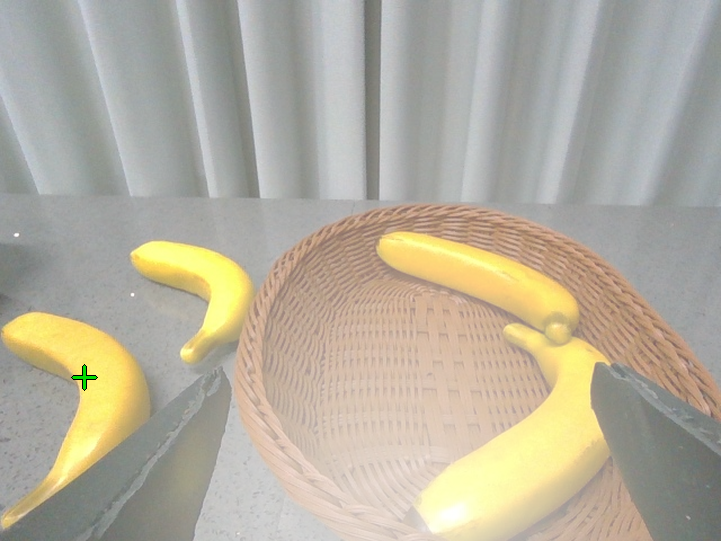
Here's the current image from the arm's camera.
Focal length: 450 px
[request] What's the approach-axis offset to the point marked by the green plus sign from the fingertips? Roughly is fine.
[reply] Around 14 centimeters.
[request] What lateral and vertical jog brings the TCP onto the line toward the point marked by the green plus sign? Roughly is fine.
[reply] 19 centimeters to the left, 13 centimeters down.
